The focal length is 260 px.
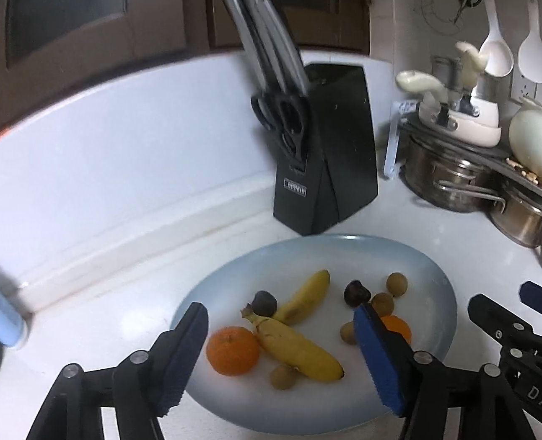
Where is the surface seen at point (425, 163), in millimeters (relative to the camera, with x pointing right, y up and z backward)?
(278, 109, -400)

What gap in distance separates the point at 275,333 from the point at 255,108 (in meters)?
0.249

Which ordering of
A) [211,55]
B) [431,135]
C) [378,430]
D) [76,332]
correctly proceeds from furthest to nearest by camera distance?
[431,135] > [211,55] > [76,332] > [378,430]

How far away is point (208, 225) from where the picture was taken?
1.241 ft

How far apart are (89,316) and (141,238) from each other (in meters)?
0.134

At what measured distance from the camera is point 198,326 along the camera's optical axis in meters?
0.093

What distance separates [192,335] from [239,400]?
0.142 meters

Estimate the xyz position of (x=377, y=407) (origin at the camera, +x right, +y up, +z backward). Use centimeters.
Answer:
(8.6, -15.1, -15.5)

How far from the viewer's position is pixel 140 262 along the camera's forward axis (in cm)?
33.9

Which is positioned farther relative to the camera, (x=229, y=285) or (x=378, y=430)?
(x=229, y=285)

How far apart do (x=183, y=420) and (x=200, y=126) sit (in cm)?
33.2

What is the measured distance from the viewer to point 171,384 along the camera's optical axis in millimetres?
63

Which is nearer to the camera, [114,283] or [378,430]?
[378,430]

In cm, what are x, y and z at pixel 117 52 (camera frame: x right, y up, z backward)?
(-18.8, 21.0, -22.6)

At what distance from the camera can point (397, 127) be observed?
0.416 metres

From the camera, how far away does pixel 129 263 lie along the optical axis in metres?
0.331

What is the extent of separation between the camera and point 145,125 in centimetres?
27.4

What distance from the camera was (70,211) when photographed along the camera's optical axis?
0.262 meters

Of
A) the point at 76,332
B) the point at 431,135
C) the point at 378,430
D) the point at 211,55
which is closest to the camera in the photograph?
the point at 378,430

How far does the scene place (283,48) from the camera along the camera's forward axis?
205 millimetres

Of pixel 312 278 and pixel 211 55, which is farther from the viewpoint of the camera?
pixel 211 55

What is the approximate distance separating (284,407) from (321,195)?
9.61 inches

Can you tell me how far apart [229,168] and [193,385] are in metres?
0.287
